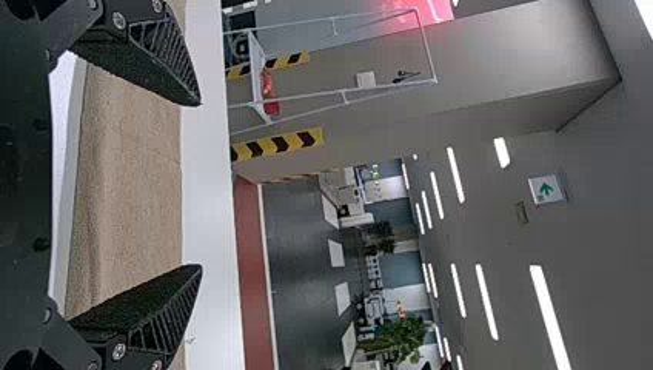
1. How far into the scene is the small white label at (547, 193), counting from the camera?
About 2.83 m
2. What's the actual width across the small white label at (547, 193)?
About 0.23 m
